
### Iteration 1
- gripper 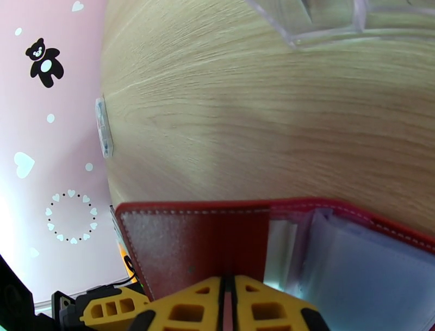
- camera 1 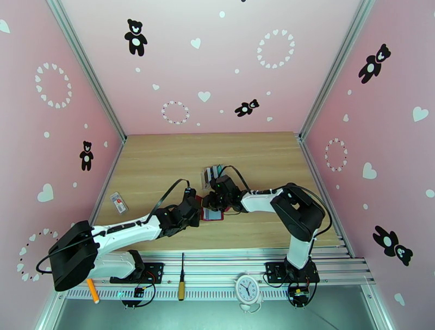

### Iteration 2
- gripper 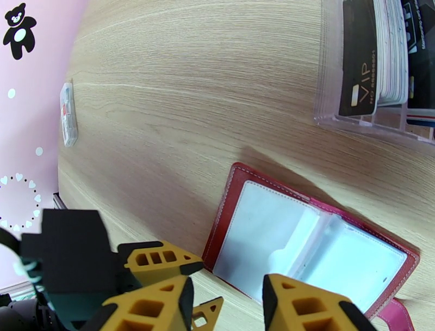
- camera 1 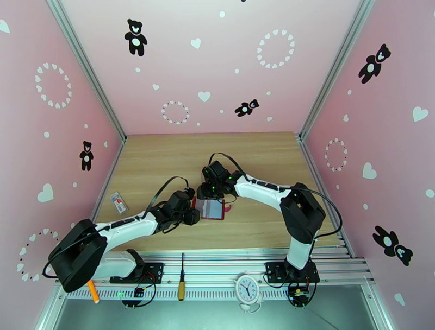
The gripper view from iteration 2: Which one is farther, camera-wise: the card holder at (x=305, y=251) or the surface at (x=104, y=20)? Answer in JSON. {"result": "surface at (x=104, y=20)"}
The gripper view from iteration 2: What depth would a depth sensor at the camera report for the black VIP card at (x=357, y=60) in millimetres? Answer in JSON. {"result_mm": 83}
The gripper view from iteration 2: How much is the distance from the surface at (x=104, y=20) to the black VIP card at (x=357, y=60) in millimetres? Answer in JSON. {"result_mm": 376}
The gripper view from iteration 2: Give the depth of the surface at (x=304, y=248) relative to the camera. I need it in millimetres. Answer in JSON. {"result_mm": 142}
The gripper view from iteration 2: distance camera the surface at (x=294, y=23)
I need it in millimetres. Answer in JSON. {"result_mm": 133}
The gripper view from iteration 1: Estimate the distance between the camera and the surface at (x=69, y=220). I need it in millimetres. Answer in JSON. {"result_mm": 514}
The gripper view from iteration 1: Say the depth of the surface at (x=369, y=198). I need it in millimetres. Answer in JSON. {"result_mm": 67}
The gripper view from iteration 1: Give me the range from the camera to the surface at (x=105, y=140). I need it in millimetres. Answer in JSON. {"result_mm": 372}
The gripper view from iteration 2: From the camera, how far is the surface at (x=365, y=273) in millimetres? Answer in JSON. {"result_mm": 120}
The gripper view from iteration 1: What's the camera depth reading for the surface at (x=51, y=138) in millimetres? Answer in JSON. {"result_mm": 439}
